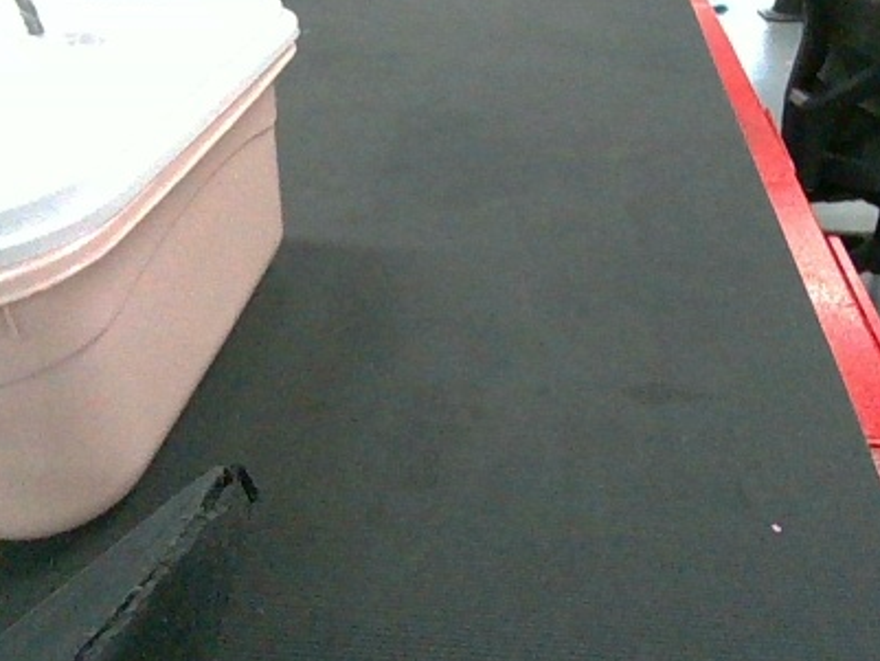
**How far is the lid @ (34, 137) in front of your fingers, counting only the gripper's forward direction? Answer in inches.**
Approx. 9.4 inches.

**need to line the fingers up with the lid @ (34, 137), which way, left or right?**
Hmm, left.

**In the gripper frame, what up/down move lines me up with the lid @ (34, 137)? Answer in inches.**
The gripper should go 1.8 inches down.

